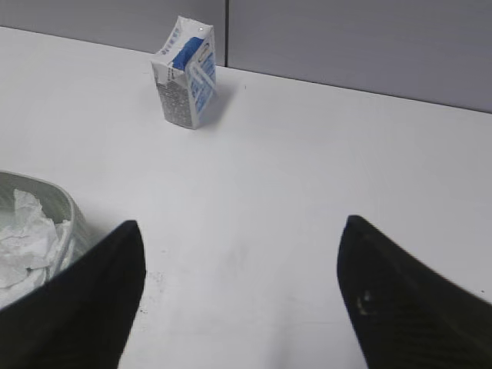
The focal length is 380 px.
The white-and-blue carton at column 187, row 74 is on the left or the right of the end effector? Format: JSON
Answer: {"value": "left"}
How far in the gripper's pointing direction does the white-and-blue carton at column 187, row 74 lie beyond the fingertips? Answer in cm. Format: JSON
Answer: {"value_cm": 25.9}
